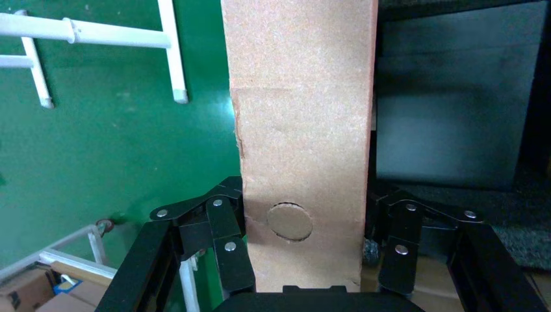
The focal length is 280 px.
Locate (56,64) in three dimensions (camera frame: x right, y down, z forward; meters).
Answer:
(-1.200, -0.522, 1.532)

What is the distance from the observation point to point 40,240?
2.454 metres

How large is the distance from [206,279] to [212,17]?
139.1 centimetres

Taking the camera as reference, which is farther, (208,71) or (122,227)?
(122,227)

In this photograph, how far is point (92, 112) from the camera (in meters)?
1.564

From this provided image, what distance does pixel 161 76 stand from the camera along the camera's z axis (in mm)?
1295

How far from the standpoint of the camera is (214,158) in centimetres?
135.4

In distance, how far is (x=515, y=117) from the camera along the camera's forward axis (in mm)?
325

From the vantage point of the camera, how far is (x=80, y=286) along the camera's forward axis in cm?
121.3

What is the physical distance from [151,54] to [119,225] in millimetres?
1219

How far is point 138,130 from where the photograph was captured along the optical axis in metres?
1.479

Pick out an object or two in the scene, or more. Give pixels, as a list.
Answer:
- small cardboard box [302,130]

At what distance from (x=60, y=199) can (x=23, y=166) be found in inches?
14.95

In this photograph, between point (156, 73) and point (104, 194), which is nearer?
point (156, 73)

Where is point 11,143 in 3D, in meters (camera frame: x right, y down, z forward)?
(-1.919, -0.112, 2.032)

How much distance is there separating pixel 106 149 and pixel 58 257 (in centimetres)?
60.8

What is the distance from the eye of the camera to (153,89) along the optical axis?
4.385 ft
